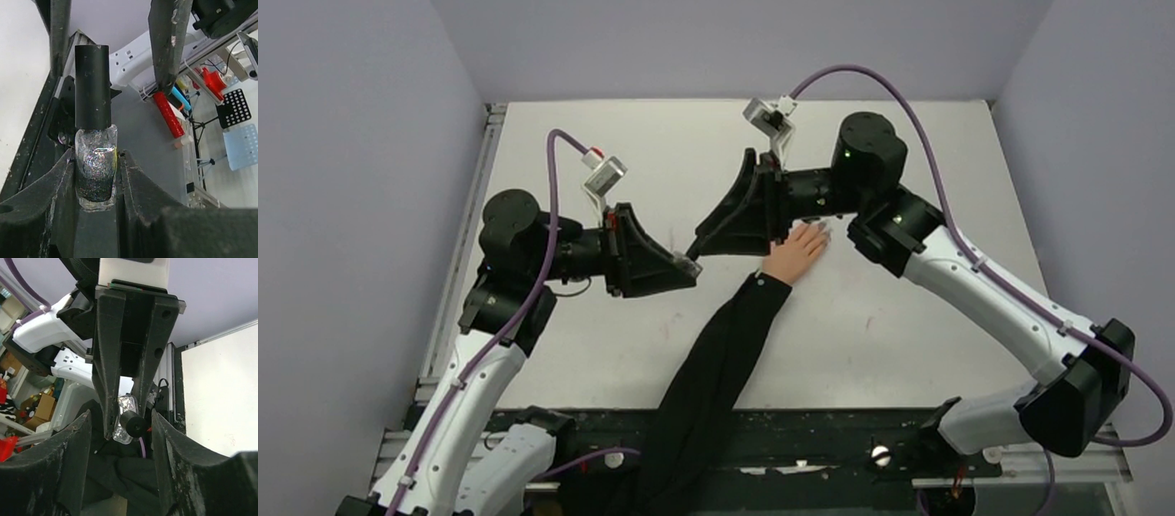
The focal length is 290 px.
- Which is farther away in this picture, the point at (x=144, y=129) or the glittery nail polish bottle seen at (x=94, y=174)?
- The point at (x=144, y=129).
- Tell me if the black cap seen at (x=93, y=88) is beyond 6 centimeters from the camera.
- Yes.
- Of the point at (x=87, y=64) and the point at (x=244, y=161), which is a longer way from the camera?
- The point at (x=244, y=161).
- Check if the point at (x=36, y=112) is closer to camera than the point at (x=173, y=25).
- No.
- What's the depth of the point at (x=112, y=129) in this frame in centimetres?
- About 12.5 centimeters.
